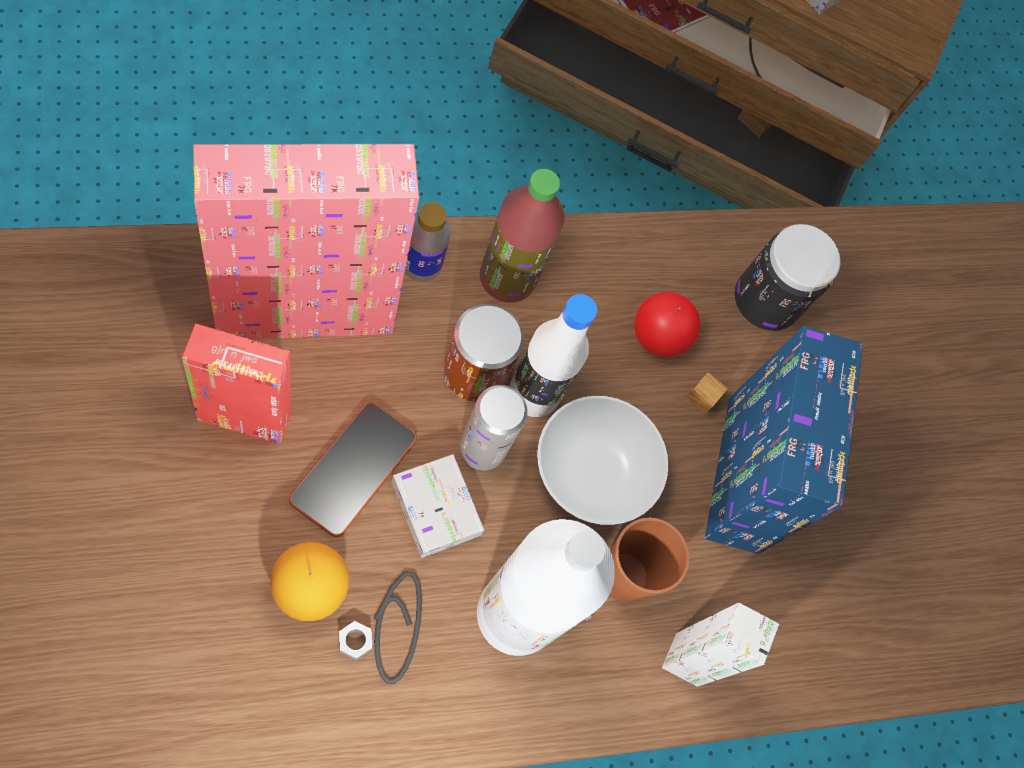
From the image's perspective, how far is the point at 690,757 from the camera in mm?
2098

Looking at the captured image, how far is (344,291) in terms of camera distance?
3.844 ft

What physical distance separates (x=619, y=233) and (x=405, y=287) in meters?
0.275

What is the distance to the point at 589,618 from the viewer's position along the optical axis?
1.206 m

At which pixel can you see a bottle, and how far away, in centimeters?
(546, 587), 95.7 centimeters

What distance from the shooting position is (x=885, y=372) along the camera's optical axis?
1.388m

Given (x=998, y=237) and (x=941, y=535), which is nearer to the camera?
(x=941, y=535)

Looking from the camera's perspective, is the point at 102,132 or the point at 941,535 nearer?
the point at 941,535

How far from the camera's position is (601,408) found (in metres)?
1.270

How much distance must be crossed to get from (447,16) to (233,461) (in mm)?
1668

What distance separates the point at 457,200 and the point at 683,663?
4.817 ft

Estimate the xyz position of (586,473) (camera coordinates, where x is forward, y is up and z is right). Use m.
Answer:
(1.269, -0.100, 0.083)

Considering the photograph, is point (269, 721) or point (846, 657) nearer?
point (269, 721)

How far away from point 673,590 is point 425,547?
0.279m

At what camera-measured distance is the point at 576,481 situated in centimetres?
126.4

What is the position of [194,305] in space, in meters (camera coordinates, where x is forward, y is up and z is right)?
(1.263, 0.087, -0.352)

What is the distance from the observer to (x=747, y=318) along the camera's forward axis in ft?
4.495

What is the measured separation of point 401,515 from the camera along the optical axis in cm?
122.0
